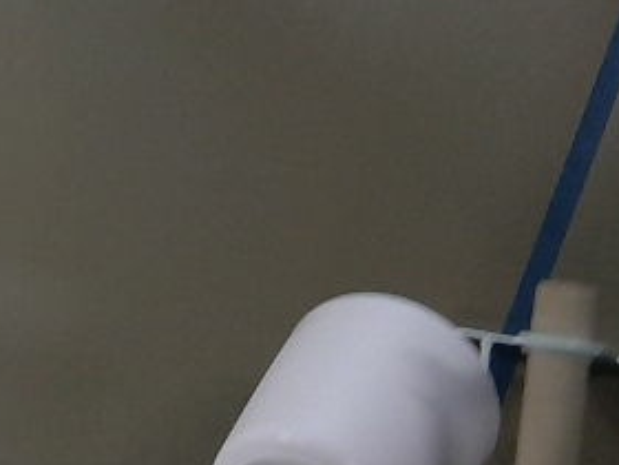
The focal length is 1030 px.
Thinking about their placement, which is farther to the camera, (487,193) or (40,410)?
(40,410)

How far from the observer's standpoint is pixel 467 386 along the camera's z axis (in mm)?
326

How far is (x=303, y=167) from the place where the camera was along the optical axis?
473mm

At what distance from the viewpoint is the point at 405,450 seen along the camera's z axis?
292 millimetres

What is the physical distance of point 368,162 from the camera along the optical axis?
0.465 meters

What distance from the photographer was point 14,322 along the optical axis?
50.3cm

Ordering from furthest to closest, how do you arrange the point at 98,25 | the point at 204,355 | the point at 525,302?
the point at 98,25
the point at 204,355
the point at 525,302

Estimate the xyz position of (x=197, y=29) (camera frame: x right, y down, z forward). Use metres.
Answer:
(-0.054, -0.099, 0.498)

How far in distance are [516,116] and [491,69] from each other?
23 millimetres

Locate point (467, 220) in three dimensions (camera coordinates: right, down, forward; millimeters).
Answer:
(66, -5, 449)

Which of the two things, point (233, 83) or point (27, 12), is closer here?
point (233, 83)

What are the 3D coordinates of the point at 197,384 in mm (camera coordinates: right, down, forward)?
(-51, 69, 472)

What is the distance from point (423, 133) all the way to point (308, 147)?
0.171 feet

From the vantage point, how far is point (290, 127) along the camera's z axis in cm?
47.7

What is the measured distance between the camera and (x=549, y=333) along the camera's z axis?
26.6cm

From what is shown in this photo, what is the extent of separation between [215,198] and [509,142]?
134mm

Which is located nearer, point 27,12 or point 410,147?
point 410,147

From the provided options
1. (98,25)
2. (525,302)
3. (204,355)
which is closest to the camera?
(525,302)

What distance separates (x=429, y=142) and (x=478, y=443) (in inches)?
6.56

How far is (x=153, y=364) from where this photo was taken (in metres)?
0.479

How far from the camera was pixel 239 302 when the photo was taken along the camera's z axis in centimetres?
47.2

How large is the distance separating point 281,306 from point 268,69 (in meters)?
0.112

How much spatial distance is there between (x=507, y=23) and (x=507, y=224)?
0.289 ft
